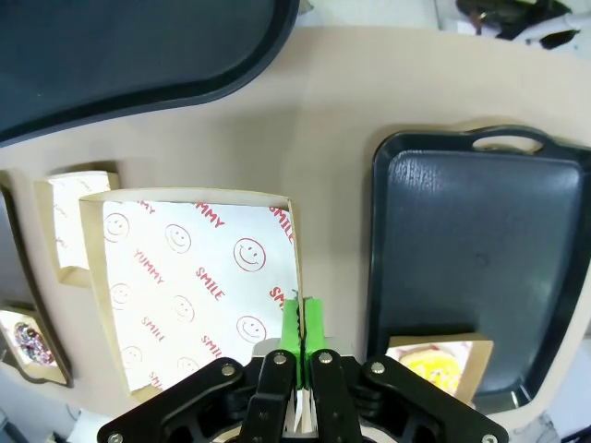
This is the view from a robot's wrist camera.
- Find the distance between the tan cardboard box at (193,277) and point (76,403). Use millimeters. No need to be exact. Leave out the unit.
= 625
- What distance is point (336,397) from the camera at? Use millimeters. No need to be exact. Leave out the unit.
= 82
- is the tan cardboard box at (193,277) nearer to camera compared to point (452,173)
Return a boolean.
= True
